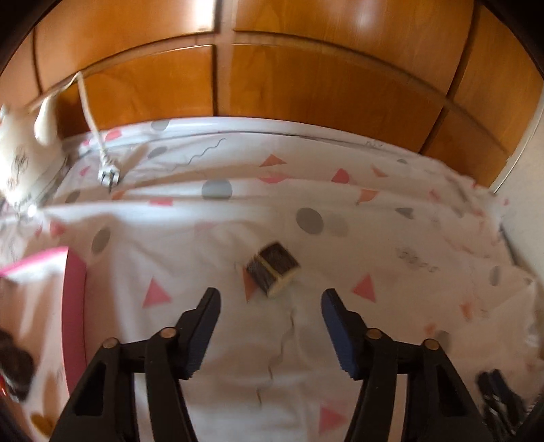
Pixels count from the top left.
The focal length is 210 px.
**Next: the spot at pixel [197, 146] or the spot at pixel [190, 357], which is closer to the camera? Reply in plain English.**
Of the spot at pixel [197, 146] and the spot at pixel [190, 357], nearest the camera position is the spot at pixel [190, 357].

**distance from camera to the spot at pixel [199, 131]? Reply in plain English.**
The depth at the spot at pixel [199, 131] is 26.0 centimeters.

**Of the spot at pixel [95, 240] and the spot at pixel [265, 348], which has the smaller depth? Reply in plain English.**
Out of the spot at pixel [95, 240] and the spot at pixel [265, 348], closest to the camera is the spot at pixel [265, 348].

